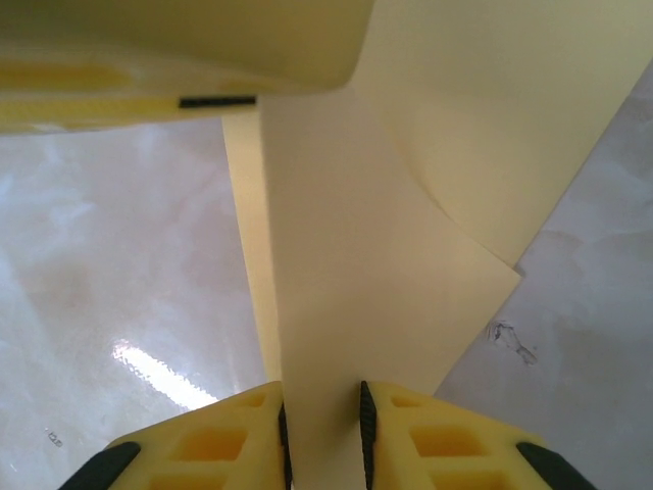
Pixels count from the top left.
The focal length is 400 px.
Q1. Is the paper at x=386, y=291 left or right of the gripper, and by how much? Answer in millimetres. Roughly is fine.
A1. right by 15

Q2. how far ahead of the gripper tips is the paper at x=386, y=291 along its axis
Answer in millimetres. Roughly is fine. Number only.
A2. 20

